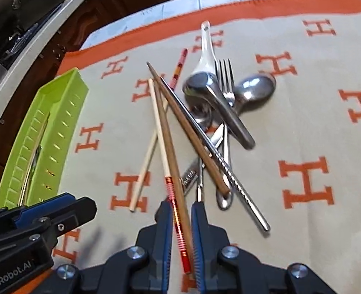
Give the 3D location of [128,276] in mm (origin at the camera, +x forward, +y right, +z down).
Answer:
(67, -18, 44)

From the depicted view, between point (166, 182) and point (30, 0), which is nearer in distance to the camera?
point (166, 182)

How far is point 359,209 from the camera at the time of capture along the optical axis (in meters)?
0.139

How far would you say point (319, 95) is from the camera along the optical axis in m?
0.206

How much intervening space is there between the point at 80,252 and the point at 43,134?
0.820ft

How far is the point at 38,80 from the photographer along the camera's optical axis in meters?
0.537

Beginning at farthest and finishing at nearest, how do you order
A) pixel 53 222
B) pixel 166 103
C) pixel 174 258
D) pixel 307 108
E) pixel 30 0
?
pixel 30 0
pixel 166 103
pixel 307 108
pixel 174 258
pixel 53 222

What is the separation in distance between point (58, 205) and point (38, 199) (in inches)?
4.36

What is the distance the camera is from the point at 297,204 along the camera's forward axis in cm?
16.5

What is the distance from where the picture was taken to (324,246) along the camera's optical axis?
0.138 meters

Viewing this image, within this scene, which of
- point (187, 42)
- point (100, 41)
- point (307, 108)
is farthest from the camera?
point (100, 41)

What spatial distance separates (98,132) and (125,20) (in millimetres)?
377

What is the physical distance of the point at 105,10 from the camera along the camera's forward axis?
2.804 feet

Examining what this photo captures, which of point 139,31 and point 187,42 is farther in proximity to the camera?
point 139,31

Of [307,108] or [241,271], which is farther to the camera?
[307,108]

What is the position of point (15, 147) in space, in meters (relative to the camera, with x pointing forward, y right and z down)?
(0.316, -0.284, 0.001)

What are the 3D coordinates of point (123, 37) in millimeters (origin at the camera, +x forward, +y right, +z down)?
(438, -123, -234)

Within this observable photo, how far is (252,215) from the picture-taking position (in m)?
0.176

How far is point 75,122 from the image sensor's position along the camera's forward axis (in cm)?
33.6

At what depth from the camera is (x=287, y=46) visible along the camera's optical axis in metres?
0.257

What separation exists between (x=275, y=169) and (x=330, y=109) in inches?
3.56

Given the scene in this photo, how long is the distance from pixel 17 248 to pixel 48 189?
205mm

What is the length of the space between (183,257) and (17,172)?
316 millimetres
